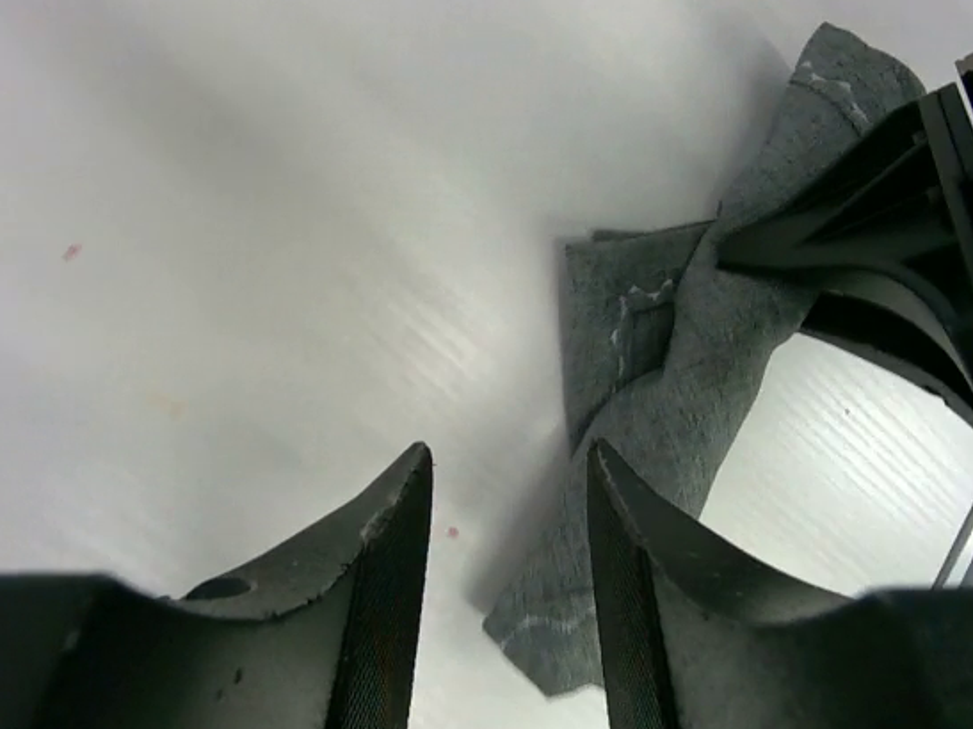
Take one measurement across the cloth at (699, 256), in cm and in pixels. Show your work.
Physical span ≈ 25.4 cm
Edges: (494, 640), (823, 25)
Apparent span = sqrt((823 - 494)^2 + (640 - 25)^2) = 697 px
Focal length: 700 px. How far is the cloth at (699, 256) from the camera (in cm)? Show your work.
Distance = focal length * physical span / apparent span = 700 * 25.4 / 697 = 25.5 cm
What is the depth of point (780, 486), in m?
0.282
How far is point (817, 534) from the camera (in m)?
0.290
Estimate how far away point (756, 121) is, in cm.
27.8
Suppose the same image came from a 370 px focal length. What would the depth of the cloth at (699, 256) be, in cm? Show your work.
Distance = focal length * physical span / apparent span = 370 * 25.4 / 697 = 13.5 cm
